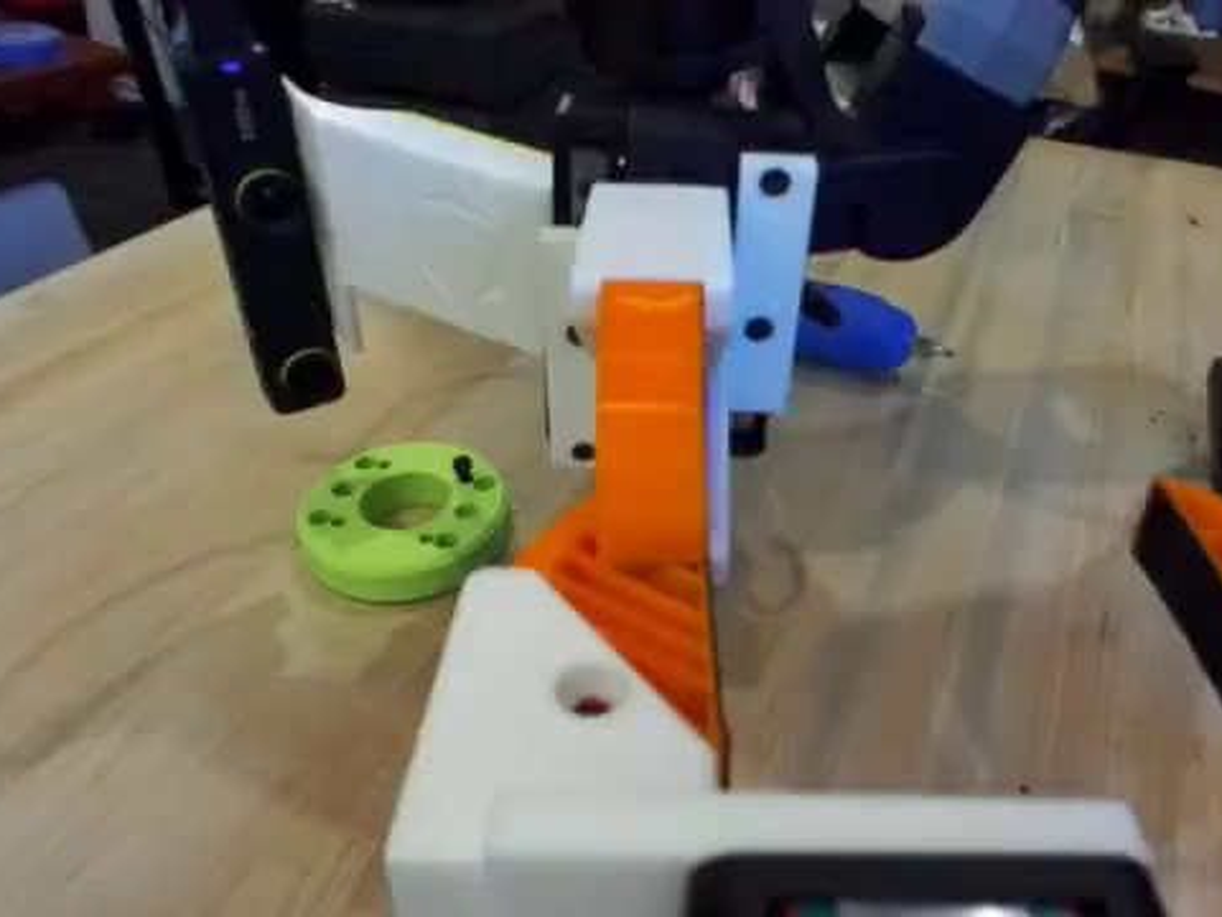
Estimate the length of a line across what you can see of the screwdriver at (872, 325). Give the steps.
Actual size ~ 4.5 cm
Endpoints: (863, 375), (879, 295)
Size in the image = sqrt((879 - 863)**2 + (375 - 295)**2) = 82 px
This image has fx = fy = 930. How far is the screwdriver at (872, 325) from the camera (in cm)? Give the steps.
Depth = focal length * actual size / size in the image = 930 * 4.5 / 82 = 51.0 cm
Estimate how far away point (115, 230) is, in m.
2.397
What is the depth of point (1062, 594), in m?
0.405
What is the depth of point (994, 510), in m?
0.449
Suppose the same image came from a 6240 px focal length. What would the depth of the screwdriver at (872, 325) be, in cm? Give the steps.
Depth = focal length * actual size / size in the image = 6240 * 4.5 / 82 = 342.4 cm
